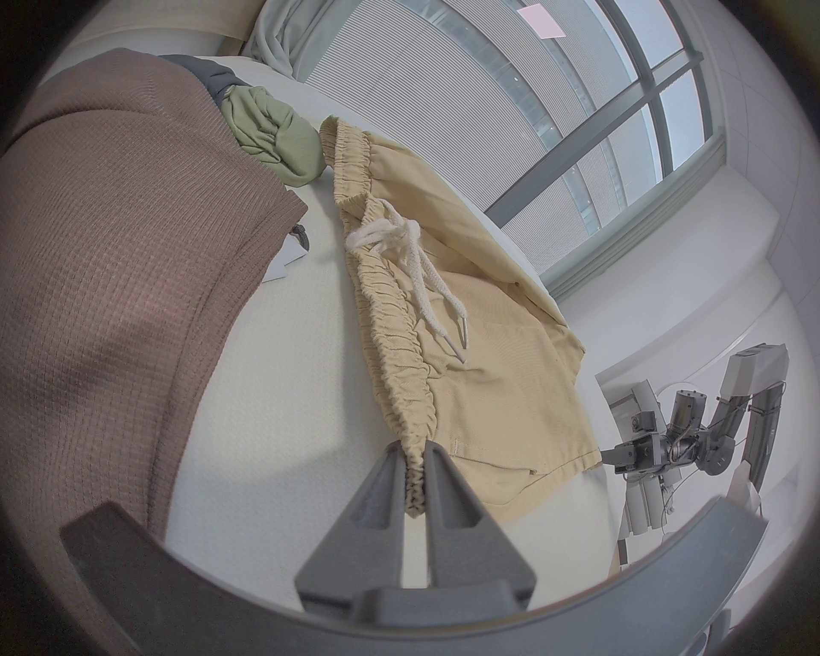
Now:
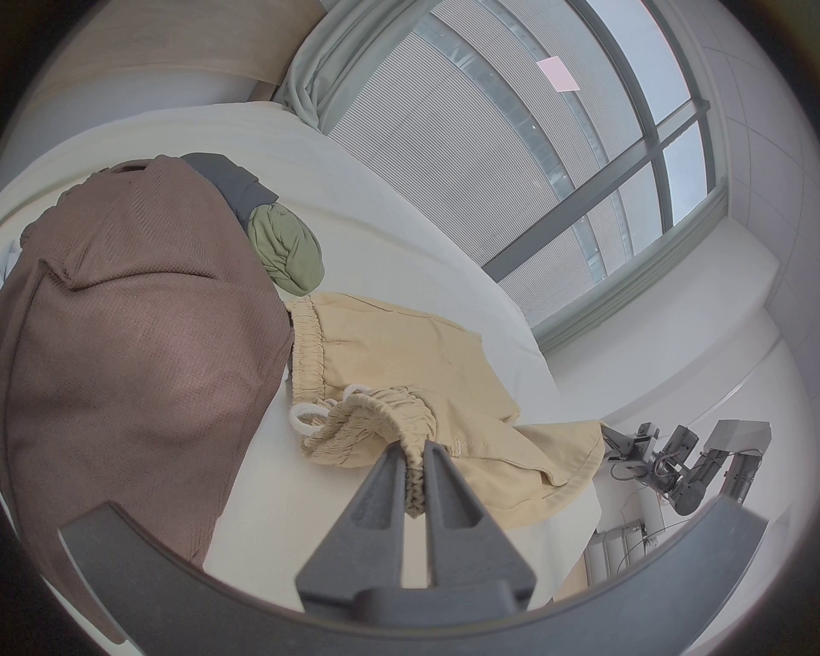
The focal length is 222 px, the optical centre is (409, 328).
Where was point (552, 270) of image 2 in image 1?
[545, 222]
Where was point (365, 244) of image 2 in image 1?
hidden
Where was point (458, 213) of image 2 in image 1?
[446, 166]
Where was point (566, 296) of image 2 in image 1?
[559, 250]
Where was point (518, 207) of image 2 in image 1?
[507, 158]
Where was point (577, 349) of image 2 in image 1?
[574, 304]
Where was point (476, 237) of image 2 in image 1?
[465, 191]
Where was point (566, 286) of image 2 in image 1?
[559, 240]
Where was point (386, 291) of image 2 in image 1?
hidden
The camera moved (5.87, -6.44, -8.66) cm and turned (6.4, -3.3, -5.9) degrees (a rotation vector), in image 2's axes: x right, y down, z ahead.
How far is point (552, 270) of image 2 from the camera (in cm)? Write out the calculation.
Same point in image 1: (545, 222)
Lens distortion: too large to triangulate
Depth ≈ 141.9 cm
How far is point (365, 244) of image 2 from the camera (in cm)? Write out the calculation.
Same point in image 1: hidden, so can't triangulate
Depth ≈ 42.7 cm
